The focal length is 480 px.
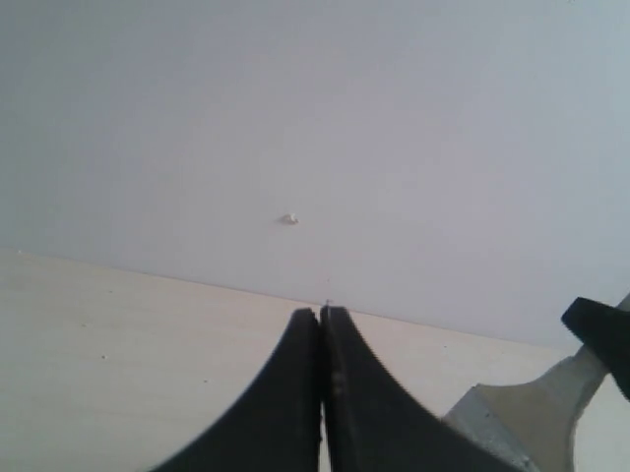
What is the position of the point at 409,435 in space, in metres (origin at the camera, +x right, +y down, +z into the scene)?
(0.013, 0.030, 0.066)

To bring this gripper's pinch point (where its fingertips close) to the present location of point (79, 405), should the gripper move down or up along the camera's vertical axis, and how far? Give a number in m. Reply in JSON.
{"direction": "down", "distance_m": 0.133}

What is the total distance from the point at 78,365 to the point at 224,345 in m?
0.16

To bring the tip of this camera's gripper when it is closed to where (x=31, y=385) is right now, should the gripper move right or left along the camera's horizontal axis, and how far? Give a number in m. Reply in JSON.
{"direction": "left", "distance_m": 0.246}

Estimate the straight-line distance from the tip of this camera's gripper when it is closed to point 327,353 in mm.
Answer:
26

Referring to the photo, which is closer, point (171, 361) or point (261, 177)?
point (171, 361)

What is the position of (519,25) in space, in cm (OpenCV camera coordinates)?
(28.5, -26.2, 67.8)

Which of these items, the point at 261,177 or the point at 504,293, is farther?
the point at 504,293

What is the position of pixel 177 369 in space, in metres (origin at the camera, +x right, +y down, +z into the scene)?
(-0.141, 0.162, 0.508)

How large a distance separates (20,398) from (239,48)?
0.45m

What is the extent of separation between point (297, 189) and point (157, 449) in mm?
391

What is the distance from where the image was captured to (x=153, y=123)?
0.64 meters

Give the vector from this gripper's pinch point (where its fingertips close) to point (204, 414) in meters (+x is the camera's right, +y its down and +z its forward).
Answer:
(-0.103, 0.155, 0.336)

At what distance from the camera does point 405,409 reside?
0.239 ft

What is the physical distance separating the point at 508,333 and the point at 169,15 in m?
0.73

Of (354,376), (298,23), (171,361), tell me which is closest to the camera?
(354,376)

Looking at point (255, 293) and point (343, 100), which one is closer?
point (343, 100)

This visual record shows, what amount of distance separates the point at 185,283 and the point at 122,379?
0.24m

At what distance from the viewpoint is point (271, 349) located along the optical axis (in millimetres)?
598

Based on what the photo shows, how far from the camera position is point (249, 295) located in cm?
72.9

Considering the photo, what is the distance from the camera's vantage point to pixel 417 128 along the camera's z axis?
27.64 inches

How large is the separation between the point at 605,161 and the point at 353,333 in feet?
2.69

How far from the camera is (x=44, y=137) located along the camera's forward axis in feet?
2.03

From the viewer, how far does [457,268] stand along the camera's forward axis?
79.2cm

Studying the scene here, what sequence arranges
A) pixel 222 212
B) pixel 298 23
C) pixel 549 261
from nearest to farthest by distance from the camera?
1. pixel 298 23
2. pixel 222 212
3. pixel 549 261

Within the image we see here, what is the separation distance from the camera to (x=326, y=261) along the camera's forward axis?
74.7cm

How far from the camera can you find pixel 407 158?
2.344ft
